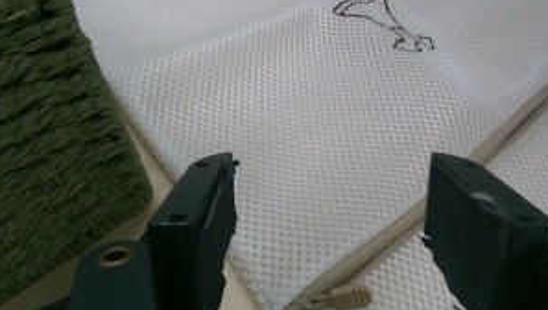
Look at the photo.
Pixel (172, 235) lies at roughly 7.2 centimeters from the camera.
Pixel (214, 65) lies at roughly 25.2 centimeters from the camera.
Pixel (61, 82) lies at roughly 12.7 centimeters from the camera.
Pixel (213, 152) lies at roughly 22.3 centimeters from the camera.
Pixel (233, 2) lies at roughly 30.6 centimeters from the camera.
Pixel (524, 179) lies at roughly 22.6 centimeters from the camera.
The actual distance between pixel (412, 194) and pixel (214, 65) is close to 14.1 centimeters.
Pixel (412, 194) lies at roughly 21.1 centimeters from the camera.
